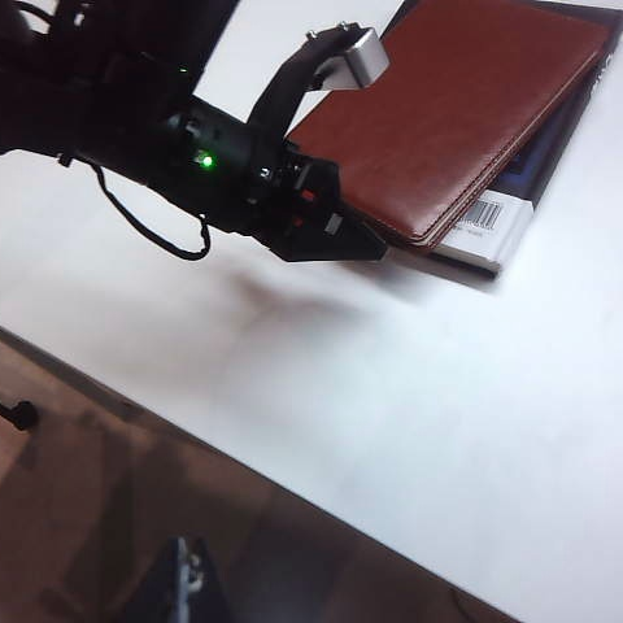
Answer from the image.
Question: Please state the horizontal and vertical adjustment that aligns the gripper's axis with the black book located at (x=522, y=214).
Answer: 0.197 m right, 0.075 m down

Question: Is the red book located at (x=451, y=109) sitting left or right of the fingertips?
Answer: Right

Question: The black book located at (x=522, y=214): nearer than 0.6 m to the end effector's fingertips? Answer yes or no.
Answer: Yes

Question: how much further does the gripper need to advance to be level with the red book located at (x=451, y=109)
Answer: 0.386 m

